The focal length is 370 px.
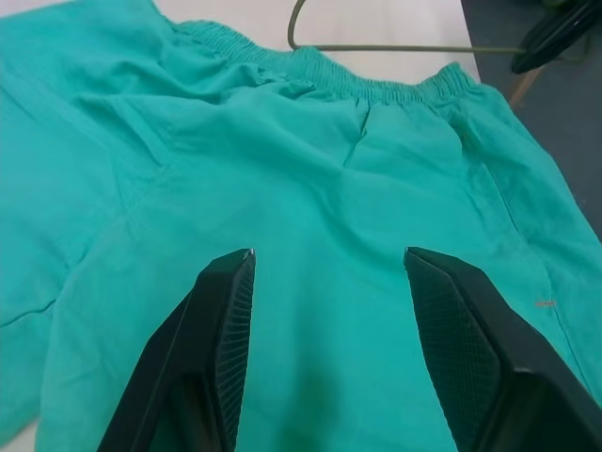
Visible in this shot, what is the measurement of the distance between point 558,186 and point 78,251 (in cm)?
27.1

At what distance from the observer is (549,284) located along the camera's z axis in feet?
0.669

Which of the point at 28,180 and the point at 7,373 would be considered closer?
the point at 7,373

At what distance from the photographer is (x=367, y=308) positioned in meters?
0.181

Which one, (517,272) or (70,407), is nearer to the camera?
(70,407)

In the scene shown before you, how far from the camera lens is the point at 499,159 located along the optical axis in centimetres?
24.9

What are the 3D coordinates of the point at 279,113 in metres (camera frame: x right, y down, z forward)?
(-0.014, -0.072, 0.232)

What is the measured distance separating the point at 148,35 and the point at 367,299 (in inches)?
9.71

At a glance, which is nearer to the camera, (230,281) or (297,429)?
(230,281)

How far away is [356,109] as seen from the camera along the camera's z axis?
0.259 m

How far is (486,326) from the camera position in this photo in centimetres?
6.5

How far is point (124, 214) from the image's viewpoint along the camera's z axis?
0.589ft

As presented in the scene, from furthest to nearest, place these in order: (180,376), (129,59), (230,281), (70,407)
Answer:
1. (129,59)
2. (70,407)
3. (230,281)
4. (180,376)

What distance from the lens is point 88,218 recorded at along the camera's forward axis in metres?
0.177

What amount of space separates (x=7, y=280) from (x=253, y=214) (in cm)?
11.0

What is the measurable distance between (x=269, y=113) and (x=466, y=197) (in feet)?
0.463

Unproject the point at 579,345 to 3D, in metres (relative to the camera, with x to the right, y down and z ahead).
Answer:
(0.142, 0.060, 0.186)

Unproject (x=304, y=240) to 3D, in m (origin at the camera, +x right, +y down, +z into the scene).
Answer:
(0.001, 0.007, 0.193)

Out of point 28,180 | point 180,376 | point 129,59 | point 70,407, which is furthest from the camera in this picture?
point 129,59

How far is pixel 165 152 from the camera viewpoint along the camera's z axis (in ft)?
0.685

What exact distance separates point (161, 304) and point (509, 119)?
26.0 centimetres

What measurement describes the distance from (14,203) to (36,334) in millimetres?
75

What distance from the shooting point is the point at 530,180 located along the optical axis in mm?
237
